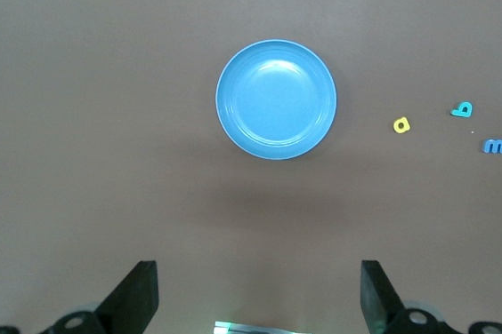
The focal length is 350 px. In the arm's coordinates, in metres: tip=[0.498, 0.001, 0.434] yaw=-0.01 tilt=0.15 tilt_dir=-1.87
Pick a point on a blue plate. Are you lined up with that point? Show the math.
Blue plate: at (276, 96)
Where the gripper would land: (287, 115)
Error right in the image ≈ -0.018 m
Error up in the image ≈ 0.032 m
Image right, in the arm's axes = (cos(yaw), sin(yaw)) = (cos(-0.01), sin(-0.01)) = (1.000, -0.010)
Image up, in the arm's axes = (-sin(yaw), cos(yaw)) = (0.010, 1.000)
Move = error right × image right + error up × image up = -0.018 × (1.000, -0.010) + 0.032 × (0.010, 1.000) = (-0.018, 0.032) m
New position = tip + move = (0.498, 0.001) + (-0.018, 0.032) = (0.480, 0.033) m
Length of the move = √((-0.018)² + 0.032²) = 0.037 m
Lined up (within 0.02 m)? 0.037 ≥ 0.02, so no
